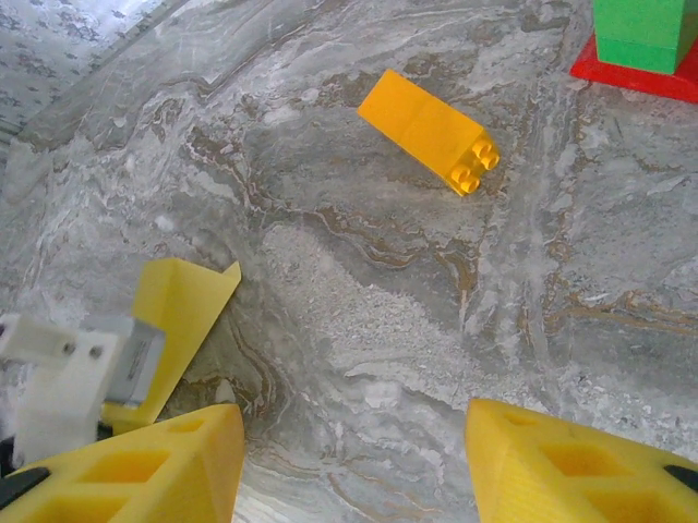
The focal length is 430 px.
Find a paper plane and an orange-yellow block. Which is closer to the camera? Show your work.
Paper plane: pixel (180, 316), depth: about 33.8 cm
Orange-yellow block: pixel (431, 131), depth: about 22.6 cm
Compare the depths: 22.6 < 33.8
Closer: orange-yellow block
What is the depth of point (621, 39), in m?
0.175
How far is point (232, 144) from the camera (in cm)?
36.9
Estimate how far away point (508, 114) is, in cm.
23.8
